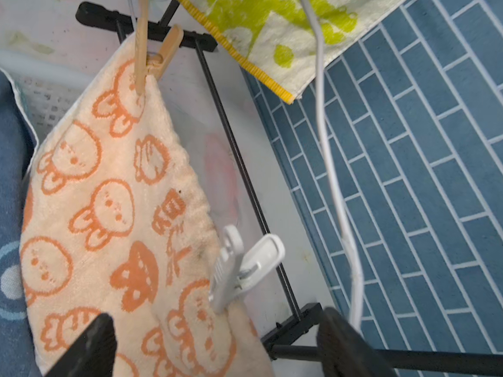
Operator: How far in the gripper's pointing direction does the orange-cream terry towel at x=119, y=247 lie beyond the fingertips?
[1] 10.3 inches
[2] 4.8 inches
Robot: 2
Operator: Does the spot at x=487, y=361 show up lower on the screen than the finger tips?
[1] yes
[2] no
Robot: 1
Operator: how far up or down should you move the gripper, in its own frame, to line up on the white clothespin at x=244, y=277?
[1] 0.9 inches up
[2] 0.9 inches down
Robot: 2
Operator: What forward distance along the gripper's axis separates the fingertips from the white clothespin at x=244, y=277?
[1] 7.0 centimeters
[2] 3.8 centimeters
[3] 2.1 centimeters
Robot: 2
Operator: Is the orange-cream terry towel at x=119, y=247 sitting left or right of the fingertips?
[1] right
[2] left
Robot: 2
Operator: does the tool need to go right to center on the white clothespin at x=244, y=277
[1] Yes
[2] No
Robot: 1
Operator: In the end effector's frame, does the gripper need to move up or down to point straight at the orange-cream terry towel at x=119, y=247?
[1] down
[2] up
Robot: 1
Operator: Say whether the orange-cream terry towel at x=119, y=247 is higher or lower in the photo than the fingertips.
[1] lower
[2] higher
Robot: 2
